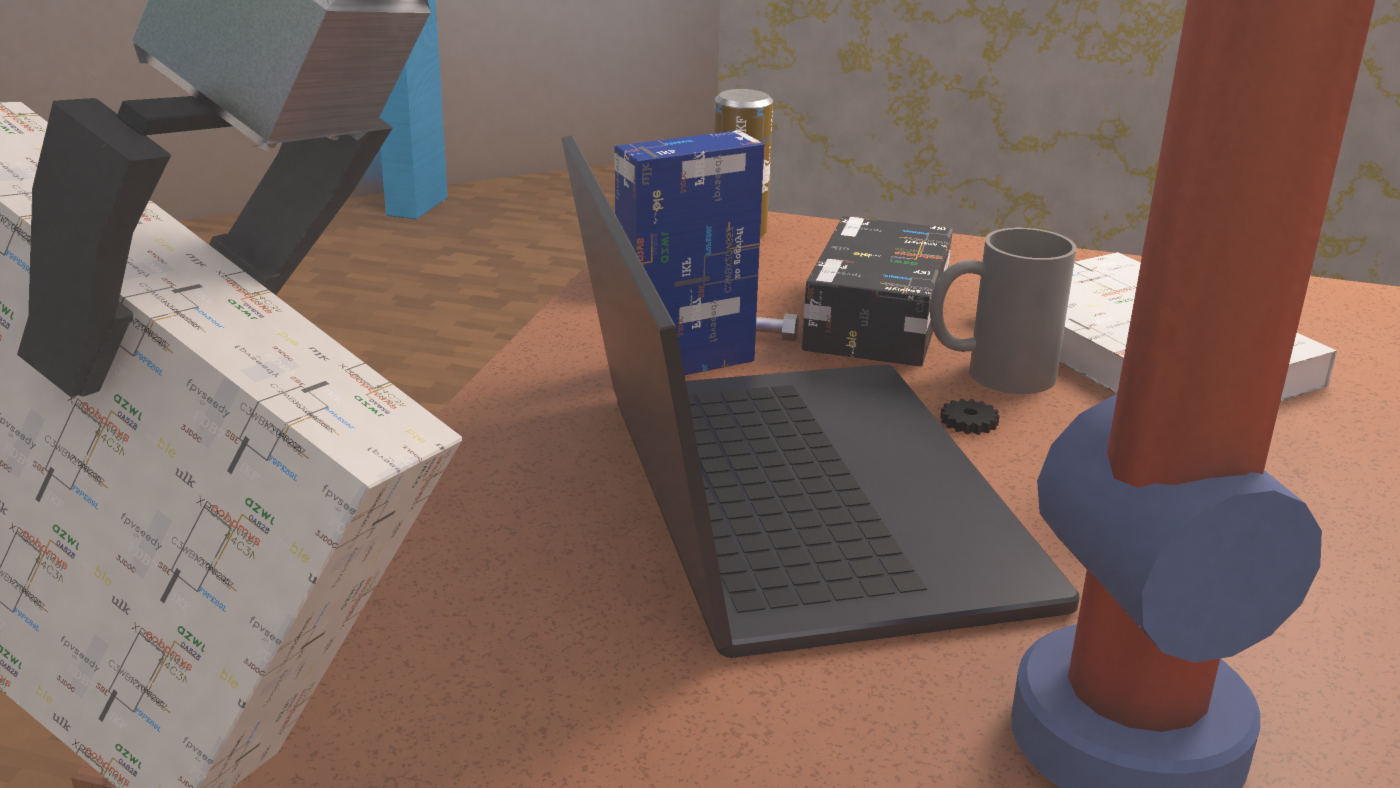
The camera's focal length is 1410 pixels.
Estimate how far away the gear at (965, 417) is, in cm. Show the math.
Physical span ≈ 4.2 cm
Endpoints: (940, 417), (999, 417)
Span in the image = 999 - 940 = 59 px
Distance = focal length · physical span / span in the image = 1410 · 4.2 / 59 = 100.4 cm
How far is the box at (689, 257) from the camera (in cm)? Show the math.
Physical span ≈ 17.8 cm
Endpoints: (689, 136), (689, 373)
Span in the image = 373 - 136 = 237 px
Distance = focal length · physical span / span in the image = 1410 · 17.8 / 237 = 105.9 cm
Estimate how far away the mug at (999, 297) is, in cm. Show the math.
Physical span ≈ 12.1 cm
Endpoints: (986, 386), (1010, 228)
Span in the image = √((1010 - 986)² + (386 - 228)²) = 160 px
Distance = focal length · physical span / span in the image = 1410 · 12.1 / 160 = 106.6 cm
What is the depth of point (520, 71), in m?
3.754
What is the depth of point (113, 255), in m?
0.408
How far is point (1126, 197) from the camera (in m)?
1.571
